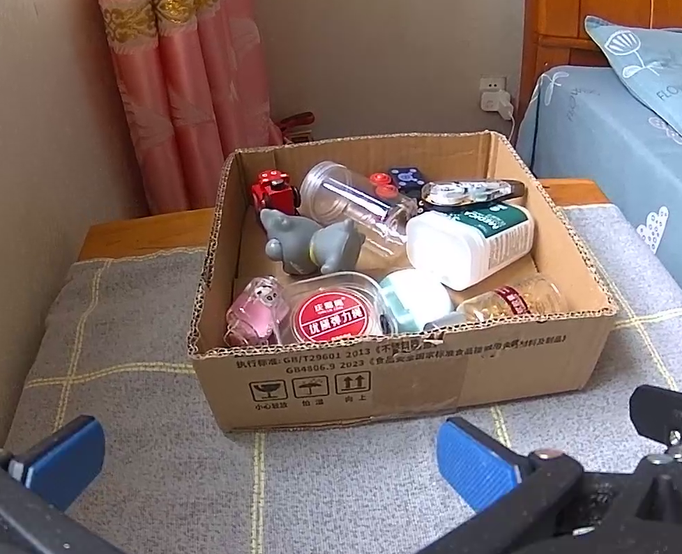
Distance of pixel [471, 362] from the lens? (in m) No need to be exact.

About 0.29 meters from the camera.

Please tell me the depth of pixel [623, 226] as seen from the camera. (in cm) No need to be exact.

About 47 centimeters from the camera.

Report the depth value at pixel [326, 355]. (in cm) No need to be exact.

Looks like 27 centimeters.

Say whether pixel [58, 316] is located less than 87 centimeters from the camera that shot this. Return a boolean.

true

